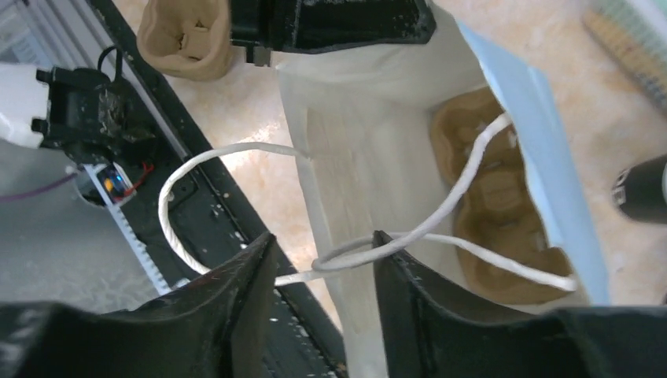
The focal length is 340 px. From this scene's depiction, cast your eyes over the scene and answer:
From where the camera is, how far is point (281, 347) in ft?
1.34

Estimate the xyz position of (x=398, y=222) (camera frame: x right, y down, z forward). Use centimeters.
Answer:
(5.5, 2.7, 29.2)

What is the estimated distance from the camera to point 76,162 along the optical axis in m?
0.36

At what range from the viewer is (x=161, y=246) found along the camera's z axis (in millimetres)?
434

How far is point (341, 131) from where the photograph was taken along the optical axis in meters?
0.26

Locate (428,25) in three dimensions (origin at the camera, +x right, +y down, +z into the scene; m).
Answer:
(0.048, -0.084, 0.172)

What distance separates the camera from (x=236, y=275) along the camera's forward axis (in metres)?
0.09

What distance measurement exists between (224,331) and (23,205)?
56.1 cm

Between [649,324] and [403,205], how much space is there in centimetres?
27.4

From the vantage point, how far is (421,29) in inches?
6.80

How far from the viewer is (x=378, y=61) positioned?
22.2 cm

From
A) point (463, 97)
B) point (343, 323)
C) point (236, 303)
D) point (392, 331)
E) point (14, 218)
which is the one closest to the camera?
point (236, 303)

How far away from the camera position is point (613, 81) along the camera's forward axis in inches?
15.96

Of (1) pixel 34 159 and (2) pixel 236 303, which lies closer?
(2) pixel 236 303

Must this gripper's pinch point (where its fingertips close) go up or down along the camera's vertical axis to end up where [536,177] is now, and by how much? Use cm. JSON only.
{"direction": "up", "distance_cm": 2.6}

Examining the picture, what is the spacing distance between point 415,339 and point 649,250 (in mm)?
457

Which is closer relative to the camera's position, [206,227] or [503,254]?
[503,254]

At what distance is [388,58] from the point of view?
221 mm

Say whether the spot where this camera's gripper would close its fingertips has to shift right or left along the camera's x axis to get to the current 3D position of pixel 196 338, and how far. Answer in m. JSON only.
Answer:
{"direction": "left", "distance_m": 0.020}

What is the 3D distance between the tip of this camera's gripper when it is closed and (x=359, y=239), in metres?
0.10

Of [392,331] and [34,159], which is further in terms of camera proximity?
[34,159]

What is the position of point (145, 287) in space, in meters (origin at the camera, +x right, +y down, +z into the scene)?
(-0.242, 0.122, 0.432)

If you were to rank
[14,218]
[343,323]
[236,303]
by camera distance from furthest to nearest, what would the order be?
[14,218], [343,323], [236,303]

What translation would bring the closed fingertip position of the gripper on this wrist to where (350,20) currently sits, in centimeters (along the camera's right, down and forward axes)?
(1.2, -10.0, 0.9)

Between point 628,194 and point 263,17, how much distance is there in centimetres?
41.3

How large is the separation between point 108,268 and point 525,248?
0.51 metres

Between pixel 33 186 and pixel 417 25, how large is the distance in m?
0.55
